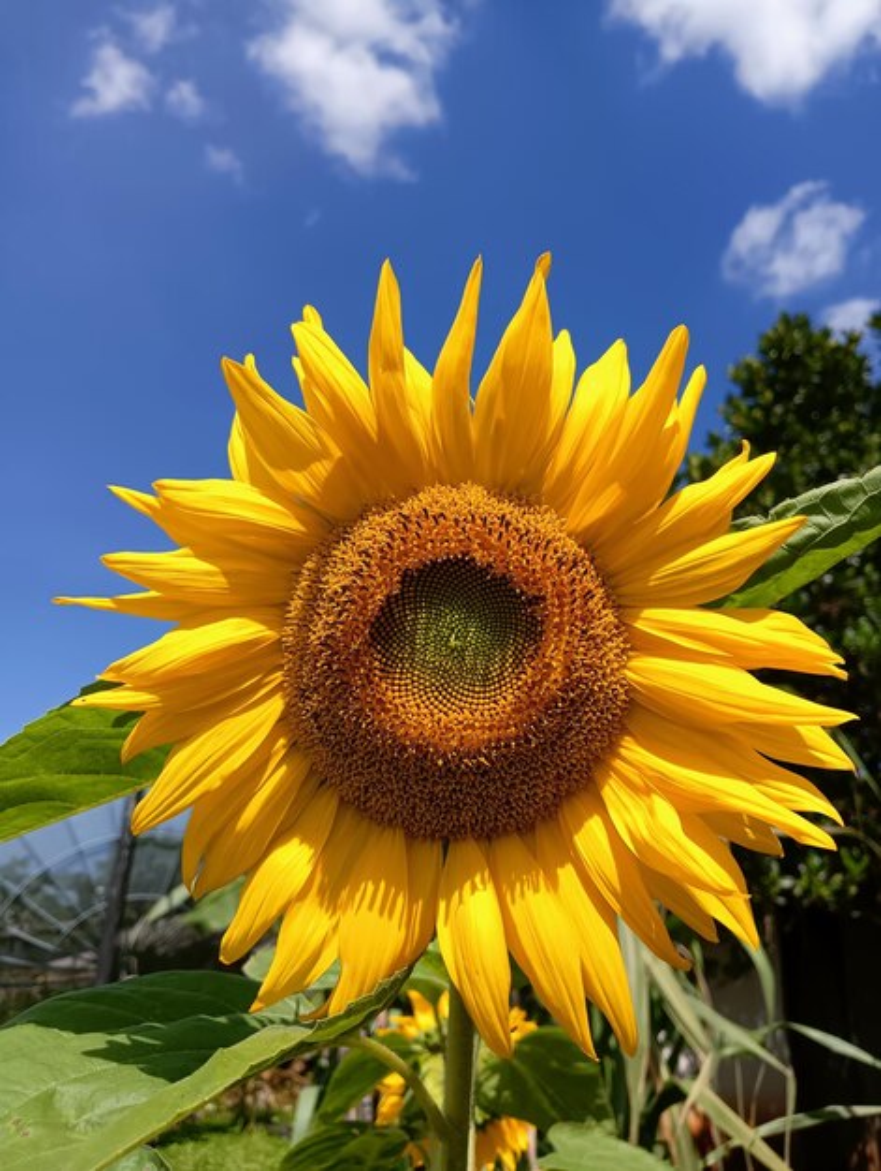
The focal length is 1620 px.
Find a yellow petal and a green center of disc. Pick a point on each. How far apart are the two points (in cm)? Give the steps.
Yellow petal: pixel (590, 932), depth ≈ 51.0 cm
Green center of disc: pixel (455, 633), depth ≈ 56.6 cm
Difference in the image plane ≈ 10.2 cm
Depth difference = 56.6 - 51.0 = 5.6 cm
Total distance = √(difference in the image plane² + depth difference²) = √(10.2² + 5.6²) = 11.6 cm
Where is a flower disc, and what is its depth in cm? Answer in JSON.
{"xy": [455, 665], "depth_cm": 56.3}
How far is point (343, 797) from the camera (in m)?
0.55
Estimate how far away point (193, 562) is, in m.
0.53
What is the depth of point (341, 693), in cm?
54.3
